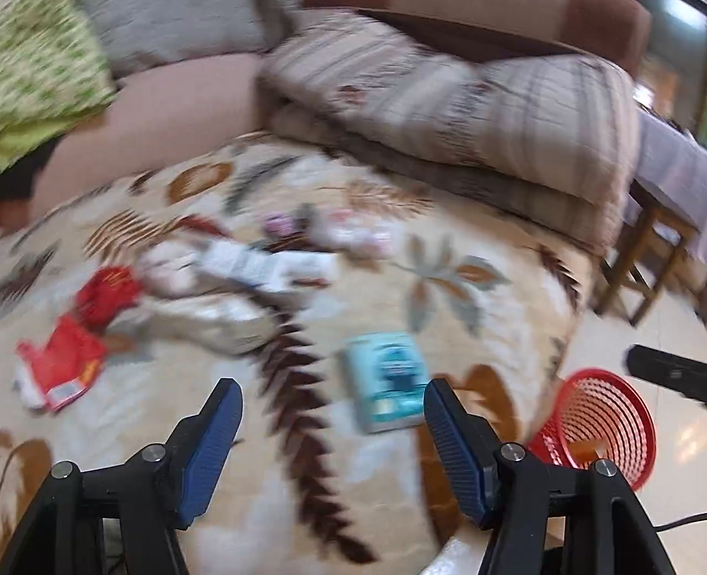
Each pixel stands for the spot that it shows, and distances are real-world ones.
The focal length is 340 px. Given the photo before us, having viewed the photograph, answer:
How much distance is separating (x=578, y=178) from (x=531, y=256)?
12.8cm

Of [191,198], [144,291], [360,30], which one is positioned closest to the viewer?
[144,291]

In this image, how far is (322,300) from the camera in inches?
12.79

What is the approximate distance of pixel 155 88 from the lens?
1.744 ft

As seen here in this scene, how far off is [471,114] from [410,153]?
0.459ft

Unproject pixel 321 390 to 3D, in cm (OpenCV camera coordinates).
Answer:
(-2.4, 7.7, 24.4)

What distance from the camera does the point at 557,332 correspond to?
0.340 metres

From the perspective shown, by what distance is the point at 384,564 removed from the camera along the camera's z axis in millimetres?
162

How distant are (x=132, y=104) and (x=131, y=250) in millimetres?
390

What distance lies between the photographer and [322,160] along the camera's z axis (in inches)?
23.16

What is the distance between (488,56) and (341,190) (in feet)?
1.566

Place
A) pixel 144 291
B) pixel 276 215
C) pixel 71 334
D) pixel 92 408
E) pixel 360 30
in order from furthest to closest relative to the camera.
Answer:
pixel 360 30, pixel 276 215, pixel 144 291, pixel 71 334, pixel 92 408

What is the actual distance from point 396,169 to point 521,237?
0.264m

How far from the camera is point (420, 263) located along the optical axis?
38.4 cm

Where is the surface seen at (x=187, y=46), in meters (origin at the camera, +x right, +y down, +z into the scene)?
(-0.382, -0.575, 0.586)

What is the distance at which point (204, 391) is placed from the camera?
0.752 ft

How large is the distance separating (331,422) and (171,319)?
0.164 m

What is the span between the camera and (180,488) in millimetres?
60

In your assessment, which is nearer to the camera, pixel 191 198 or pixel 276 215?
pixel 276 215

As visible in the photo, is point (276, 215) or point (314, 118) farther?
point (314, 118)

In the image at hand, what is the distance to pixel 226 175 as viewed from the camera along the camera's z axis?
529 mm

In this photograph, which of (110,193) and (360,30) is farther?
(360,30)

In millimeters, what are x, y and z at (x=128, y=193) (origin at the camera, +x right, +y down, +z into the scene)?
(-373, -160, 462)
